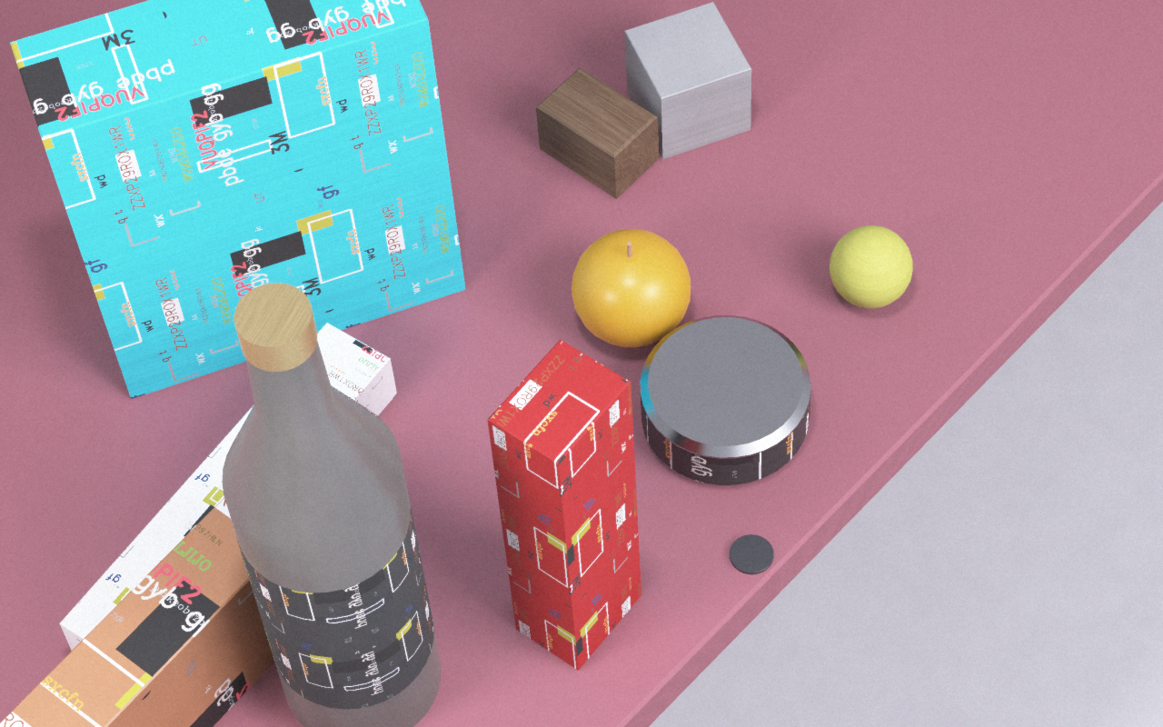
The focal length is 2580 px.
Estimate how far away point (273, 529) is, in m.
1.060
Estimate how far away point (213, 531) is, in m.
1.191
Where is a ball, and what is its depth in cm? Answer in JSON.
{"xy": [870, 266], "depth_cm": 131.1}
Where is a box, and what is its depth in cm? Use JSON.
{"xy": [245, 166], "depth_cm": 122.0}
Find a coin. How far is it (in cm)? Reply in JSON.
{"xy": [751, 554], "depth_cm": 126.3}
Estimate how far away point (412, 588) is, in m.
1.139
